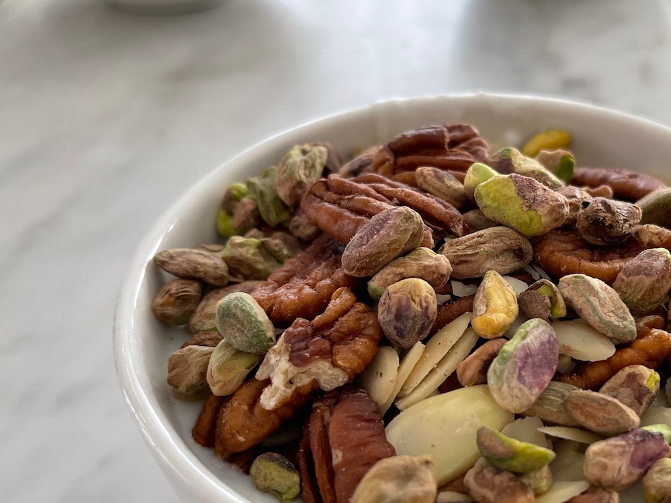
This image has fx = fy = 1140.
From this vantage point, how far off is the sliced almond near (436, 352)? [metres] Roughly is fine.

0.20

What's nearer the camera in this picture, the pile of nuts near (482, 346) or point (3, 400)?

pile of nuts near (482, 346)

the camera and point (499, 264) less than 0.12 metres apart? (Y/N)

N

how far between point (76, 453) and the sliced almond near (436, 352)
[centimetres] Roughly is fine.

10

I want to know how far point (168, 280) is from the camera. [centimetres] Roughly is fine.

22

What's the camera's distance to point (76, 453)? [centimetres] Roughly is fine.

25

